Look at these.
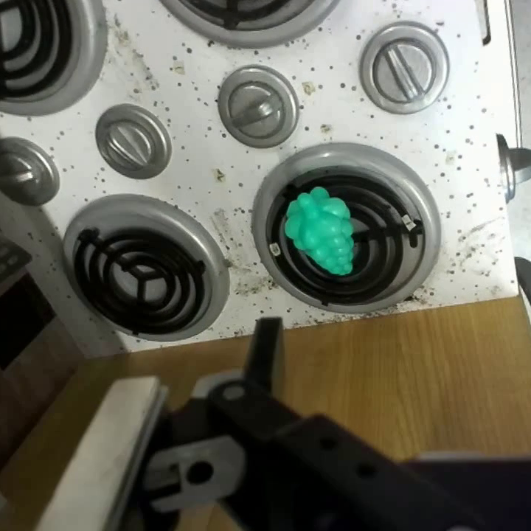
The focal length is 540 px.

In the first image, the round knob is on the right.
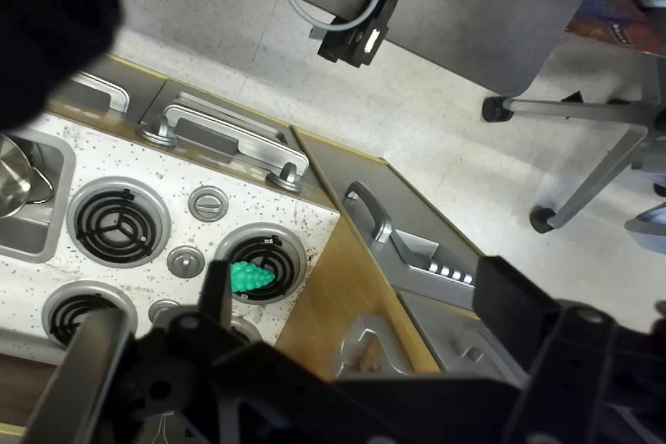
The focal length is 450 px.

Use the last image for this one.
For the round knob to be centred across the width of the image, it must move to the right.
